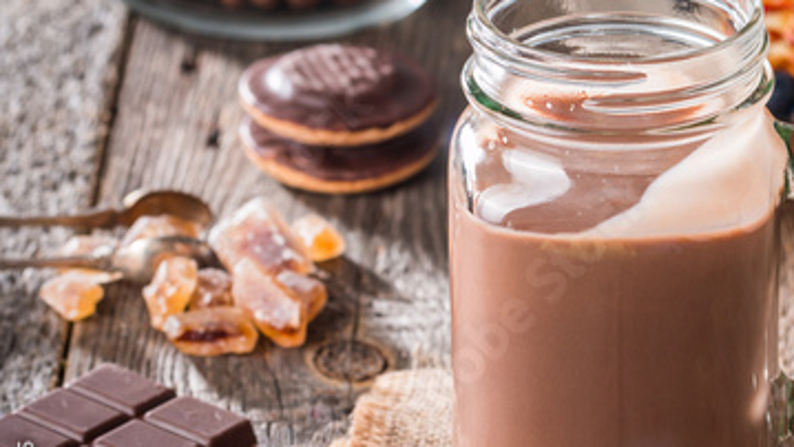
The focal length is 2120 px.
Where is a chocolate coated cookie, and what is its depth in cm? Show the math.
Location: (337, 94)
Opposite edges: (239, 94), (436, 98)
Size in the image = sqrt((436 - 239)^2 + (98 - 94)^2) = 197 px
Physical size: about 6.5 cm
Depth = focal length * physical size / size in the image = 2120 * 6.5 / 197 = 69.9 cm
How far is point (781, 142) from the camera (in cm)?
49.5
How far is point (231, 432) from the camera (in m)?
0.56
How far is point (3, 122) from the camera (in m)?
0.74
